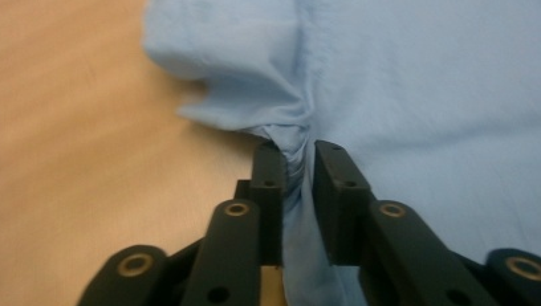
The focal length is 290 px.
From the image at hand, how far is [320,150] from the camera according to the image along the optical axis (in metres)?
0.10

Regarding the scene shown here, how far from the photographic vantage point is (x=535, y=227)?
8.7 centimetres

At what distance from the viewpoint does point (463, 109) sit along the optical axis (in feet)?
0.34

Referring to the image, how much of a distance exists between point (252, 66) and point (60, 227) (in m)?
0.10

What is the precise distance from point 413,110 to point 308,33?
0.186 feet

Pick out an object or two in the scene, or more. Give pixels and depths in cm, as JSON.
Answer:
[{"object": "shirt", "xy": [420, 94], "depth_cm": 10.9}]

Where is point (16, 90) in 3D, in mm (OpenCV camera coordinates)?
(-124, -30, 140)

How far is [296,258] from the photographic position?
0.291ft

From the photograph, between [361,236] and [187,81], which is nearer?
[361,236]

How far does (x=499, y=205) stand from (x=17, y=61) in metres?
0.22

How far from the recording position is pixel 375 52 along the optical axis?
0.396 ft

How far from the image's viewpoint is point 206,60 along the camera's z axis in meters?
0.10

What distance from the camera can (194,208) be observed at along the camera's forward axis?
114 millimetres

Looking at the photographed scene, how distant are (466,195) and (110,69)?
159mm

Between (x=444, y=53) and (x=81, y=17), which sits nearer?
(x=444, y=53)

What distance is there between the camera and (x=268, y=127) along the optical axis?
10.2cm

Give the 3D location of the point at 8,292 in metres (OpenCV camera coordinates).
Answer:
(-0.100, 0.053, 0.110)

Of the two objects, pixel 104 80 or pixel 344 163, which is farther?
pixel 104 80
